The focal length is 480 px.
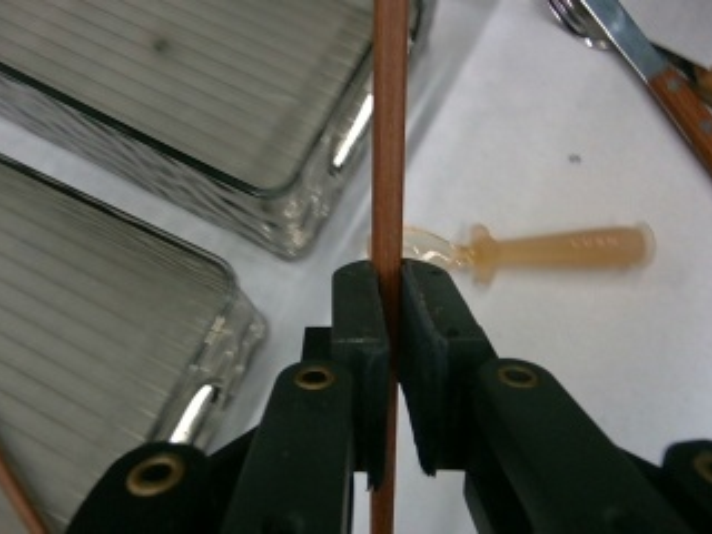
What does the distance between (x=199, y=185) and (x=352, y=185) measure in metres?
0.085

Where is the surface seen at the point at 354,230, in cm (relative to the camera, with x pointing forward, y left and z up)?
(23.6, 0.1, 1.8)

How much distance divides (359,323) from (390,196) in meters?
0.026

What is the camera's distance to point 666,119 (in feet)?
0.836

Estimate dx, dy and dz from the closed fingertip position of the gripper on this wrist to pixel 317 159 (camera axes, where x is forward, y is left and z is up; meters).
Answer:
(0.057, 0.021, 0.046)

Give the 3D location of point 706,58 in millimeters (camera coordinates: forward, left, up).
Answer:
(266, -192, 114)

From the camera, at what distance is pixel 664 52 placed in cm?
25.7

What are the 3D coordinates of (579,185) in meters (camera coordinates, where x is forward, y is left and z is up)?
(0.243, -0.112, 0.041)

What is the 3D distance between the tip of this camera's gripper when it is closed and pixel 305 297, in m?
0.116

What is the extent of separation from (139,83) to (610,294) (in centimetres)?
26.2

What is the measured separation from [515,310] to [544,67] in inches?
5.41

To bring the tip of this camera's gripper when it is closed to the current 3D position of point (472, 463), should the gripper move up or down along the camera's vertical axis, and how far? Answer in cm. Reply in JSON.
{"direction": "down", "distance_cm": 2.2}

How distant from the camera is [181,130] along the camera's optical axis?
248 millimetres

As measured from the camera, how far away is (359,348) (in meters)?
0.073

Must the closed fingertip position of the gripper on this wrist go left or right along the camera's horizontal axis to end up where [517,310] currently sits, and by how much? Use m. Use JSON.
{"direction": "right", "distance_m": 0.067}

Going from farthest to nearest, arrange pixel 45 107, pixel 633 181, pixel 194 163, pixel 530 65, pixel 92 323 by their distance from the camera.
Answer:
1. pixel 530 65
2. pixel 633 181
3. pixel 92 323
4. pixel 45 107
5. pixel 194 163

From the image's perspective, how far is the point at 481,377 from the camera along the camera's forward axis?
0.068m

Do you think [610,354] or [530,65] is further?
[530,65]

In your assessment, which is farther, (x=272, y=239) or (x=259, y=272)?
(x=259, y=272)

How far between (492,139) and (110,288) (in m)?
0.203

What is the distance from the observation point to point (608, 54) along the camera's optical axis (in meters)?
0.267

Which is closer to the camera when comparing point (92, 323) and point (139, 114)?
point (92, 323)

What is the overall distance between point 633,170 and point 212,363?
0.222 m

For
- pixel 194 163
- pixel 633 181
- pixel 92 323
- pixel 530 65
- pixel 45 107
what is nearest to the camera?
pixel 194 163

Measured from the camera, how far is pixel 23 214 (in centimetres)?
23.4

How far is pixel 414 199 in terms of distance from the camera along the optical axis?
0.790 ft

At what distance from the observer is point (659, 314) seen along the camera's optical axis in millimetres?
224
